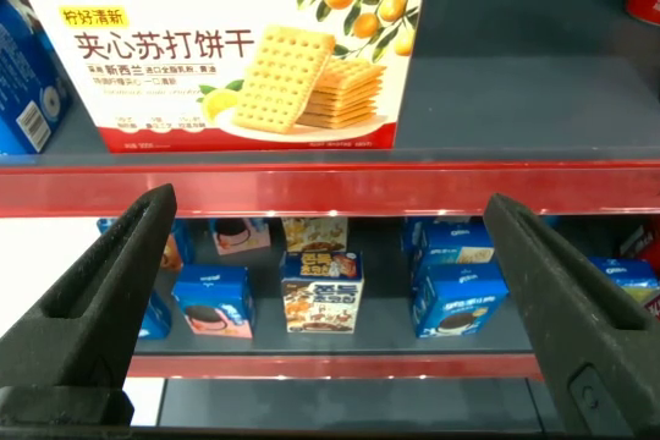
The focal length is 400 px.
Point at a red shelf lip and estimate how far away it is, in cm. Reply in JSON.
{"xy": [513, 364], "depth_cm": 61.6}
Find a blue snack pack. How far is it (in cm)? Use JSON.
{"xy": [462, 289], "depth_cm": 53.4}
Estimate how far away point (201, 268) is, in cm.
57.0
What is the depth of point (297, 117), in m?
0.26
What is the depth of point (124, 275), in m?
0.09
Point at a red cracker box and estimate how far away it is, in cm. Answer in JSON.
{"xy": [207, 75], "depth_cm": 24.0}
